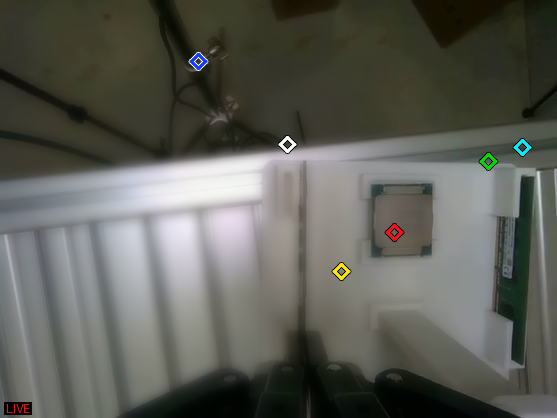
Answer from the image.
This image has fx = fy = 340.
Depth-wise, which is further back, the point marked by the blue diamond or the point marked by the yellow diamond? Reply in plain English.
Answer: Between the point marked by the blue diamond and the point marked by the yellow diamond, the greater distance from the camera belongs to the point marked by the blue diamond.
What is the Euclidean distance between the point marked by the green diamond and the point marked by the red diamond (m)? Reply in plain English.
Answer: In the real scene, the point marked by the green diamond and the point marked by the red diamond are separated by 0.100 m, point to point.
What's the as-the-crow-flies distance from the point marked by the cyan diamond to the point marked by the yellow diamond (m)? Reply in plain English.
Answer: The Euclidean distance from the point marked by the cyan diamond to the point marked by the yellow diamond measures 0.174 m.
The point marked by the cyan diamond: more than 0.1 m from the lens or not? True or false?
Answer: true
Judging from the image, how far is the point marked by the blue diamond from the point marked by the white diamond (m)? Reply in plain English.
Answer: In the real scene, the point marked by the blue diamond and the point marked by the white diamond are separated by 0.671 m, point to point.
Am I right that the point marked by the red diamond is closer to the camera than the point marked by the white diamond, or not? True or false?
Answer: true
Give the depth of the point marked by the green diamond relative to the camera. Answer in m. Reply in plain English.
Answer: The range from the camera to the point marked by the green diamond is 0.265 m.
